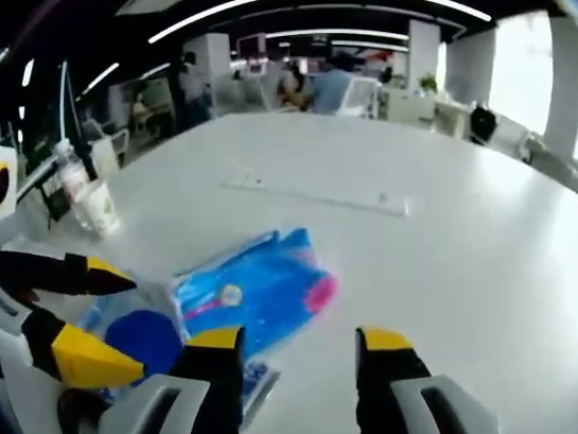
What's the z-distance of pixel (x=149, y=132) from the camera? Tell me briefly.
Pixel (x=149, y=132) is at a depth of 3406 mm.
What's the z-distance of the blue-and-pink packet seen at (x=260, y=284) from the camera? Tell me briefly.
The blue-and-pink packet seen at (x=260, y=284) is at a depth of 182 mm.
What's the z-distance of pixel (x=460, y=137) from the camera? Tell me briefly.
Pixel (x=460, y=137) is at a depth of 2531 mm.
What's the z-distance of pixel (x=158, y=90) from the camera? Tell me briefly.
Pixel (x=158, y=90) is at a depth of 3394 mm.
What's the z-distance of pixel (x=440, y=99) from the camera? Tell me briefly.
Pixel (x=440, y=99) is at a depth of 2225 mm.
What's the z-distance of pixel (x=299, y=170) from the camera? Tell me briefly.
Pixel (x=299, y=170) is at a depth of 397 mm.
